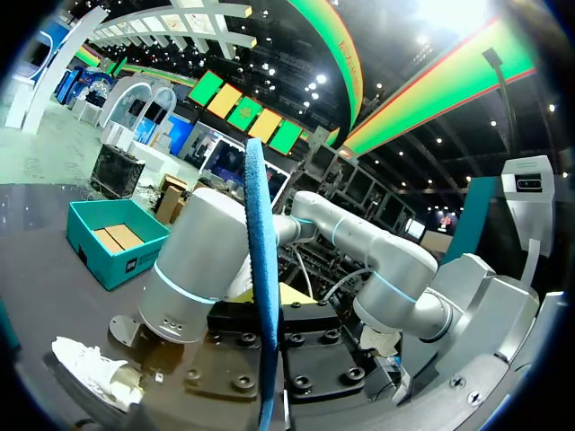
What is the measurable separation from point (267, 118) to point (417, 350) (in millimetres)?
7894

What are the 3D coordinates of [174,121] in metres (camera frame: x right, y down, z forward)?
(-4.090, -3.595, 5.873)

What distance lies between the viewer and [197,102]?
19.638 feet

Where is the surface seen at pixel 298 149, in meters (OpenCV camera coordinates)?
(0.721, -2.637, 7.356)

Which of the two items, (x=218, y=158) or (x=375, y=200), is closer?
(x=375, y=200)

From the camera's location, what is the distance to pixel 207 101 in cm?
611.0

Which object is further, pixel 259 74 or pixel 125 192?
pixel 259 74

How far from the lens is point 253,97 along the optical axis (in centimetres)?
685.8

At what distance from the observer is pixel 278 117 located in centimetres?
694.1

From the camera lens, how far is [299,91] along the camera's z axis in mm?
5854

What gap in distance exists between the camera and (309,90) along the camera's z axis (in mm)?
5455

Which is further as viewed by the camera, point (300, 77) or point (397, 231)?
point (300, 77)

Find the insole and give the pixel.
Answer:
[261, 297]

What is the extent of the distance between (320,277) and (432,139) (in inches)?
213.41

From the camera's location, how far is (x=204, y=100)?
605.1cm

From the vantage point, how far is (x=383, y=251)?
0.326 m

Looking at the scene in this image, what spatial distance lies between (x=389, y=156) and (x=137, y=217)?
7.767 metres

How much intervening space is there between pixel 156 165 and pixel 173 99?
7.597 feet
